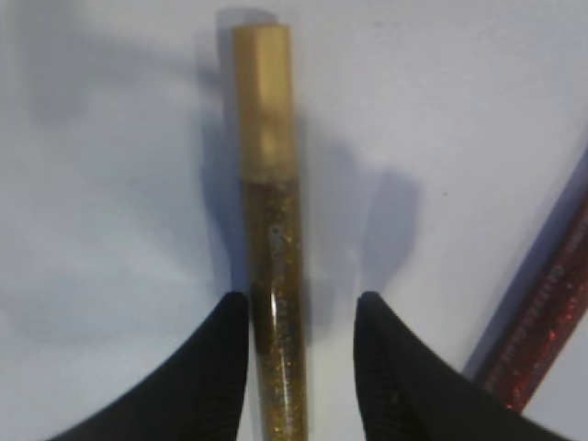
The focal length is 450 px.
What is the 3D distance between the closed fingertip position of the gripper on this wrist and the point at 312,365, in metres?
0.024

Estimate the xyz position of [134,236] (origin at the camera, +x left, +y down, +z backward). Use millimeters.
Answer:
(40, 8, -114)

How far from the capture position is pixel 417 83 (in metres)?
0.106

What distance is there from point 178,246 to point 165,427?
0.058 m

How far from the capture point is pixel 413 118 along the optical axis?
0.359 ft

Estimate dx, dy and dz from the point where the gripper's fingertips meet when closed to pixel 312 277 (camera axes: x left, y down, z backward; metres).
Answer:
(-0.003, -0.012, -0.004)

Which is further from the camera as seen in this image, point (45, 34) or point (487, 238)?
point (487, 238)

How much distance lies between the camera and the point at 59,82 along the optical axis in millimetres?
98

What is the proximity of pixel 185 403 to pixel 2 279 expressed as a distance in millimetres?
73

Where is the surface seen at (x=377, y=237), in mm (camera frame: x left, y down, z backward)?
(-22, 9, -122)

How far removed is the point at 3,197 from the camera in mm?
107

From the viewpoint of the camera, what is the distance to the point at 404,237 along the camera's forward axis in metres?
0.122

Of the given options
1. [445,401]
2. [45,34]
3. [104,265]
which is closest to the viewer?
[445,401]

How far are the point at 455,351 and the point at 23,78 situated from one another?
136 mm

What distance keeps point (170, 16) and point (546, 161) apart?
9.8 cm

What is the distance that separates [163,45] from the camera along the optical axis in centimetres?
9.7

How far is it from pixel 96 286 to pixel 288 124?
0.067 m

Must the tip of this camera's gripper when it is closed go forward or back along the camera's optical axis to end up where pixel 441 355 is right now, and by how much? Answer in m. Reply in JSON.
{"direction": "forward", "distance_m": 0.020}

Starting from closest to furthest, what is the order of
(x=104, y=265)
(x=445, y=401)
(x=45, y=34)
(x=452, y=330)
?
(x=445, y=401) → (x=45, y=34) → (x=104, y=265) → (x=452, y=330)

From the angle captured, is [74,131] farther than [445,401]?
Yes

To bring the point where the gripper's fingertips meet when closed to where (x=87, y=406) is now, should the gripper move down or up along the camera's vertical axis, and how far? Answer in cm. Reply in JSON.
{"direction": "down", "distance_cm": 2.8}

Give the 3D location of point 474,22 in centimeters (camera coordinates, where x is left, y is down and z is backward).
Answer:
(-4.0, -4.1, -10.2)

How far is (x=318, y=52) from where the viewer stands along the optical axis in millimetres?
101

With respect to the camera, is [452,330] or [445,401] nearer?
[445,401]

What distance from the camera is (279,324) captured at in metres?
0.115

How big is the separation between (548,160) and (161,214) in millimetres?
100

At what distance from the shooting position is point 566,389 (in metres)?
0.152
